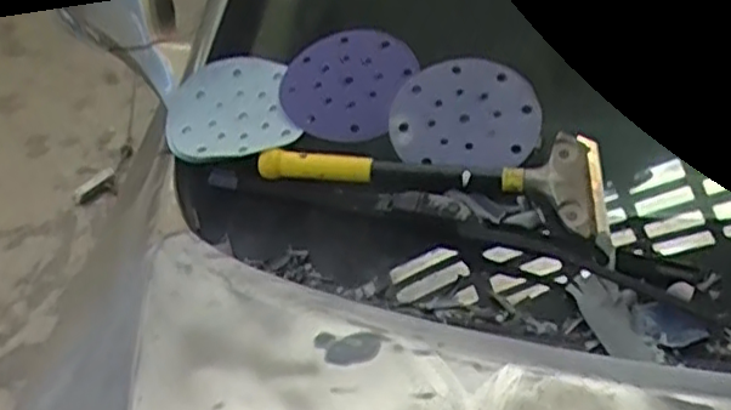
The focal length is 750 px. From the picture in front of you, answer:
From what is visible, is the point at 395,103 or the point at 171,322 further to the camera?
the point at 395,103

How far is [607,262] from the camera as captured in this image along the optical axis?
2.050ft

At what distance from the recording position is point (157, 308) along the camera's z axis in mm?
603

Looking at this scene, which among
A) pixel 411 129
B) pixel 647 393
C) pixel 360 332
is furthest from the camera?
pixel 411 129

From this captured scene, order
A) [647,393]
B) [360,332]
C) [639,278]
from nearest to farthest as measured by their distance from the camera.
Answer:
[647,393]
[360,332]
[639,278]

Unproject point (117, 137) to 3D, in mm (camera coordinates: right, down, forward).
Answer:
(-827, -224, 2492)

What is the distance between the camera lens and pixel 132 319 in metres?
0.605

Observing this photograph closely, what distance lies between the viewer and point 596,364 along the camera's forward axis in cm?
50.0

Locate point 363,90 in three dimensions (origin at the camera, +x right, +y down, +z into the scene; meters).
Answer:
(-0.002, -0.113, 0.736)

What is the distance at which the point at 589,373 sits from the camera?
1.614 ft

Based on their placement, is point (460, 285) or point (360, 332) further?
point (460, 285)

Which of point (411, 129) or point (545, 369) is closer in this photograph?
point (545, 369)

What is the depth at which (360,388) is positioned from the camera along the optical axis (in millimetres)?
502

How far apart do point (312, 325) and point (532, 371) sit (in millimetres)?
161

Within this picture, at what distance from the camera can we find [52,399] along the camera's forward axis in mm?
612

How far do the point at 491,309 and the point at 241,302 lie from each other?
0.688 feet

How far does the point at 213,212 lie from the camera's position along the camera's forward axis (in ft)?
2.385

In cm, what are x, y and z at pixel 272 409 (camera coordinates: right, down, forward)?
(-6.1, 13.4, 49.1)

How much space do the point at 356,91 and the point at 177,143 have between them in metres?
0.184

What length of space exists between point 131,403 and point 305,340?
127 millimetres

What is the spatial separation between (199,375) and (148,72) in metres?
0.561

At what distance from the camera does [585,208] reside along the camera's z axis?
25.92 inches

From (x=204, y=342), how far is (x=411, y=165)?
0.257m
